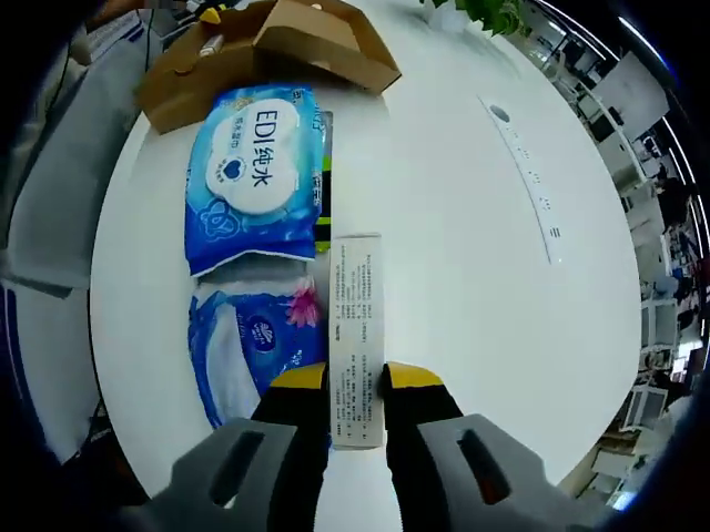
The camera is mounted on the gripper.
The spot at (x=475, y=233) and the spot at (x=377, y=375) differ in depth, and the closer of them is the spot at (x=377, y=375).
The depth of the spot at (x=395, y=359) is 6.9 inches.
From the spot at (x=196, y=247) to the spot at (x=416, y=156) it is 8.6 inches.
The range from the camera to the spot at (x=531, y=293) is 8.1 inches.
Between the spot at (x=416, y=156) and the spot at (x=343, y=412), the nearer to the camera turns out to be the spot at (x=343, y=412).
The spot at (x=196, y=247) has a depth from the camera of 5.6 inches.
